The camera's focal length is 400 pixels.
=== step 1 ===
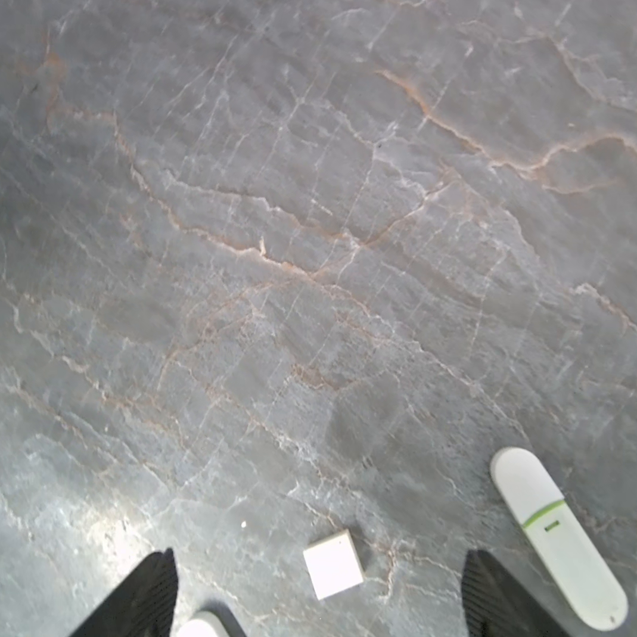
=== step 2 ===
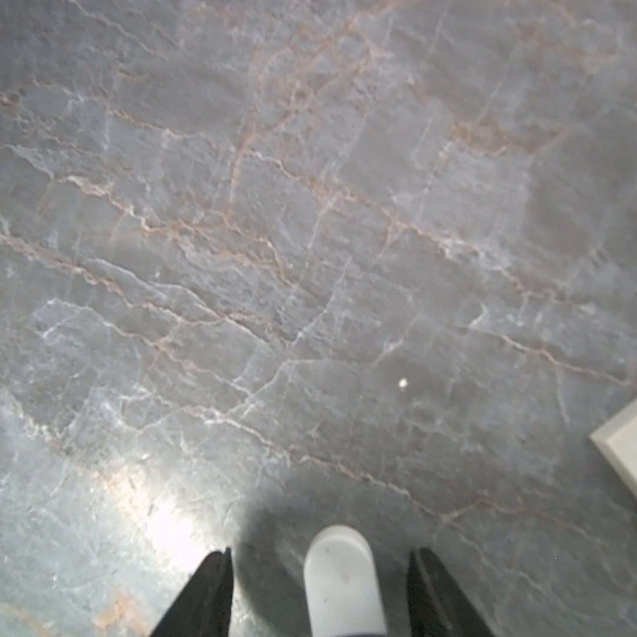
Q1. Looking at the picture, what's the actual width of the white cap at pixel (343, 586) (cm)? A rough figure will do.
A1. about 2 cm

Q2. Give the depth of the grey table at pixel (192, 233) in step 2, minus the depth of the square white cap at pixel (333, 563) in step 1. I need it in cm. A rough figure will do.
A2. -4 cm

